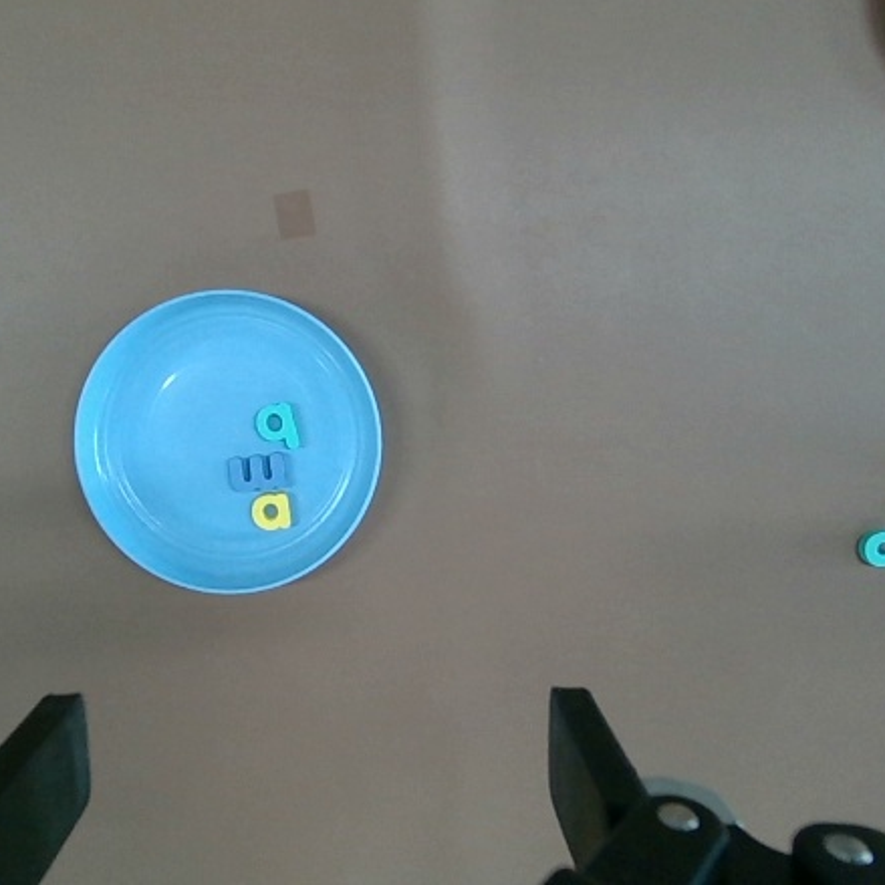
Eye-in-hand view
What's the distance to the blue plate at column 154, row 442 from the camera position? 0.52 meters.
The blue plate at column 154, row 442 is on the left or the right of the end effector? Left.
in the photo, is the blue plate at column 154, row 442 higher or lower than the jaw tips Higher.
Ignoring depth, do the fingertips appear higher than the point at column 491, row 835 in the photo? Yes.
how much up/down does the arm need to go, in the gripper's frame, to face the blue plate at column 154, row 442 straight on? 0.01 meters up.
